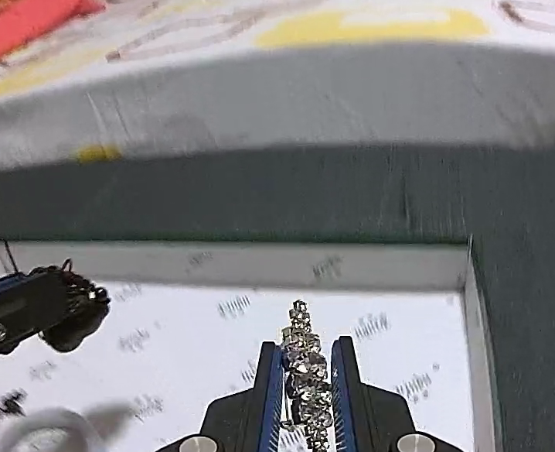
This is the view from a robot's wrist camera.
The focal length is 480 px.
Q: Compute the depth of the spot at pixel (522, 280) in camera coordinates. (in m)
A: Roughly 0.239 m
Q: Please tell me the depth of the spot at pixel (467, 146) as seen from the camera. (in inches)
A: Roughly 15.9 in
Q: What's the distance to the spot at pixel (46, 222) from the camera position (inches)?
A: Roughly 16.1 in
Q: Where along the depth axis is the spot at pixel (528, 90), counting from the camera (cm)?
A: Roughly 37.9 cm
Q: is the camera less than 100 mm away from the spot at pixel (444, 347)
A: No
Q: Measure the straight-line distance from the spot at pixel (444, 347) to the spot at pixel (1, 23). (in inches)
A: Roughly 59.2 in
